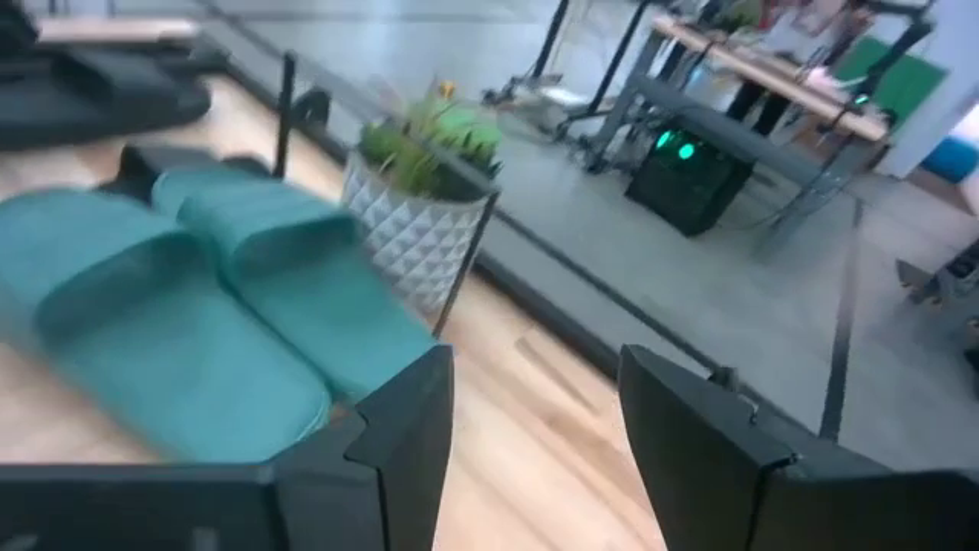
**Question:** Is the teal slide at <117, 306> less than 20 inches away from the gripper tips or not?
**Answer:** yes

